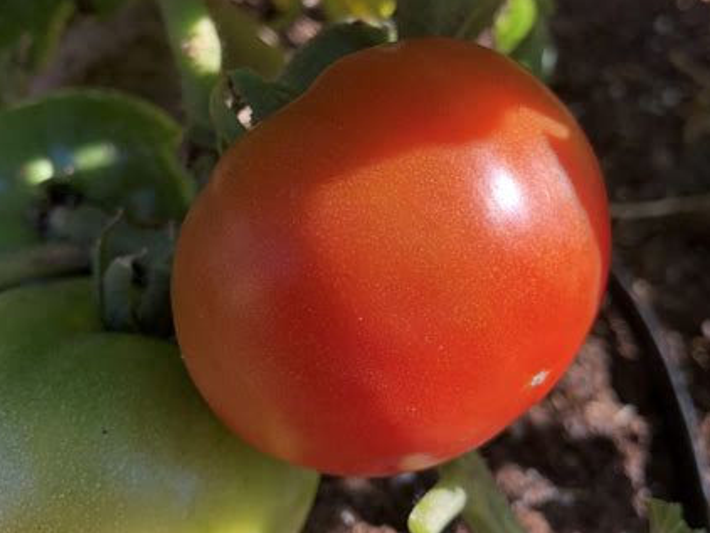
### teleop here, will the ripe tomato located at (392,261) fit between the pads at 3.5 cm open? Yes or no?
No

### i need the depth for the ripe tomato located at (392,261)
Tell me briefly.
About 29.8 cm.

